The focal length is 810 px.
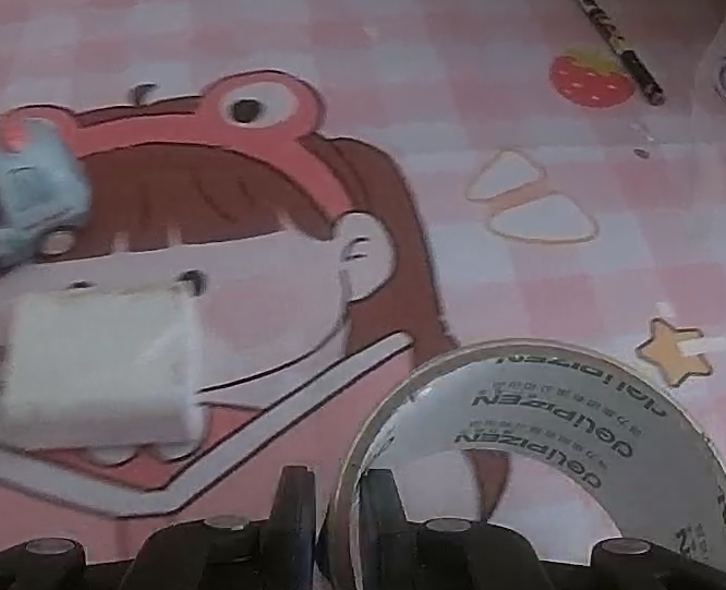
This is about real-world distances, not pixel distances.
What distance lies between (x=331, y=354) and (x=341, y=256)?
38mm

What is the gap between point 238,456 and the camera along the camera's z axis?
0.221 metres

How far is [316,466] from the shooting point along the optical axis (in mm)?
220

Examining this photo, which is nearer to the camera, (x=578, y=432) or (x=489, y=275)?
(x=578, y=432)

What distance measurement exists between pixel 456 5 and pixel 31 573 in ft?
1.109

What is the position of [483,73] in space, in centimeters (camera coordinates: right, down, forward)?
(5.1, -9.2, 33.0)

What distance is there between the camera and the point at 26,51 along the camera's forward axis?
335mm

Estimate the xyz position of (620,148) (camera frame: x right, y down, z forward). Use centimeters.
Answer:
(10.1, -5.7, 30.6)

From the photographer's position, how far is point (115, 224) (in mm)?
272

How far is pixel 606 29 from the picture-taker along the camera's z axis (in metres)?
0.349

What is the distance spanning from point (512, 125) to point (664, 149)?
0.205 ft

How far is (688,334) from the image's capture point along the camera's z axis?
25.2 centimetres

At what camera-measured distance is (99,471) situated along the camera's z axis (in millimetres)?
216

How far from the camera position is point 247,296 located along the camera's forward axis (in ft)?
0.838

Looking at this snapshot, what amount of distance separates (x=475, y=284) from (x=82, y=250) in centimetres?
13.2

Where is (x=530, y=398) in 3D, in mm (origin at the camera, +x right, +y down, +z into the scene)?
(32, 20, 153)

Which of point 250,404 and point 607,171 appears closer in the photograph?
point 250,404

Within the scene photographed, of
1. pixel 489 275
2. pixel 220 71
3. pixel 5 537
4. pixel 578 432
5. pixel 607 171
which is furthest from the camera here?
pixel 220 71

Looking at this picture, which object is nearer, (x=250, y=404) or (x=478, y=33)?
(x=250, y=404)

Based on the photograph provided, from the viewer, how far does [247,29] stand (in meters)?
0.344

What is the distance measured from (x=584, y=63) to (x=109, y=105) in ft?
0.666

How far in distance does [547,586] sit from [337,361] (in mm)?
163

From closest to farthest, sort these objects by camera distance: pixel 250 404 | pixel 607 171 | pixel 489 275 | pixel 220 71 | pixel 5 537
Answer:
pixel 5 537
pixel 250 404
pixel 489 275
pixel 607 171
pixel 220 71
